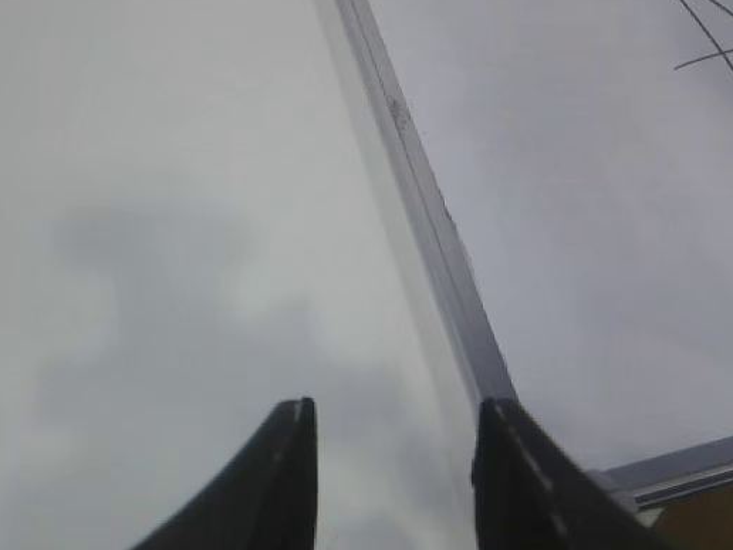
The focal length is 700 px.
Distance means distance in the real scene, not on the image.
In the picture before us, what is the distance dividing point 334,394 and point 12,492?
162 mm

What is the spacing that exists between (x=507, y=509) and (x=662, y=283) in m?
0.312

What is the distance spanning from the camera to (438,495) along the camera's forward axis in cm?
33.1

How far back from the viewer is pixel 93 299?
39.8 centimetres

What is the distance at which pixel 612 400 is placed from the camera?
13.56 inches

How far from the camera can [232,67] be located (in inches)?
18.73

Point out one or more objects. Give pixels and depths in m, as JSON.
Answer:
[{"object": "white table", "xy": [129, 232], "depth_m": 0.417}]

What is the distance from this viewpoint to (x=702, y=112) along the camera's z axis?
428mm

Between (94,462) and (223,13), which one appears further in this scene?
(223,13)

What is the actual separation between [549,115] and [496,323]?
0.489 feet

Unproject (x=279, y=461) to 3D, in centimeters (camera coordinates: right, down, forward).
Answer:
(-1.2, 2.5, 9.4)

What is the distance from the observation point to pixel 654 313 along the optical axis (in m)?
0.366

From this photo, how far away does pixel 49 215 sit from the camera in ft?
1.401

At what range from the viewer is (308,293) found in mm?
389

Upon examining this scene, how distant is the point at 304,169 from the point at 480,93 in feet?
0.409

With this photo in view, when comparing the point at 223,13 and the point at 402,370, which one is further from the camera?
the point at 223,13

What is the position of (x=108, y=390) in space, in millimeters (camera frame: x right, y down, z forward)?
(-134, 60, 370)
